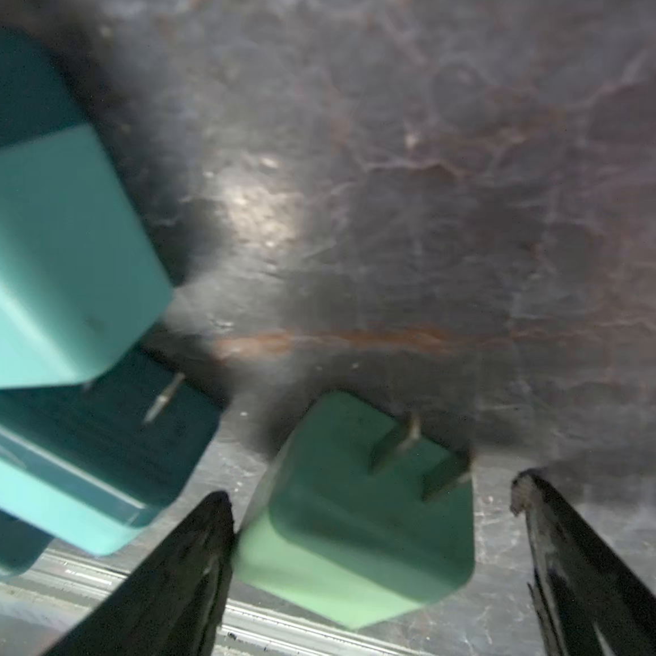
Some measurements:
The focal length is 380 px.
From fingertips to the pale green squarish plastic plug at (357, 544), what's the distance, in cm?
approx. 1.9 centimeters
